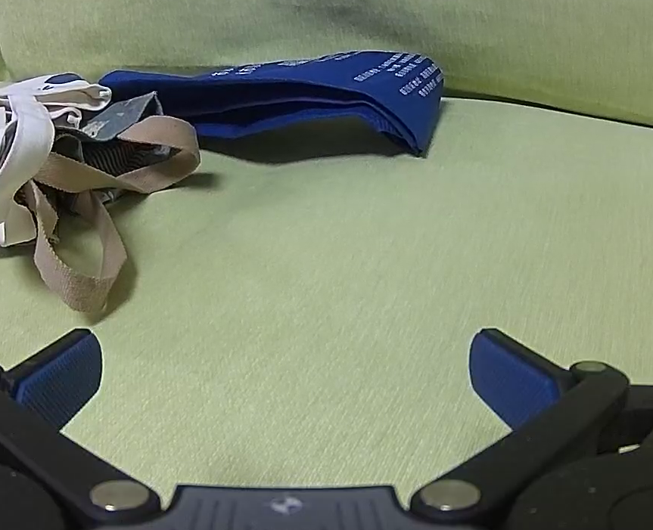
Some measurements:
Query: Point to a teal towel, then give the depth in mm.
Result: not in this picture
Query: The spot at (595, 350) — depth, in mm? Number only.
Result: 246
